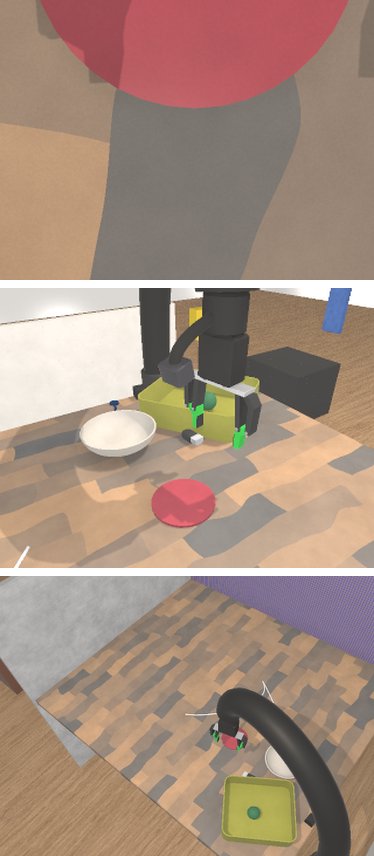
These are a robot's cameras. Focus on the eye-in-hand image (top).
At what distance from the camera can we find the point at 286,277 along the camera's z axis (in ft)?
0.682

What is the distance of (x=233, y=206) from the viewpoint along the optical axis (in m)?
0.201

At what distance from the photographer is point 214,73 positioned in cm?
18.4

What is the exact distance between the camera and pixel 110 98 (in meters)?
0.191

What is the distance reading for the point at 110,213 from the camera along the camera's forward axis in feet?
0.663

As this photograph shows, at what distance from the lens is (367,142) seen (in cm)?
19.4

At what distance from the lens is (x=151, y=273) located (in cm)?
20.8
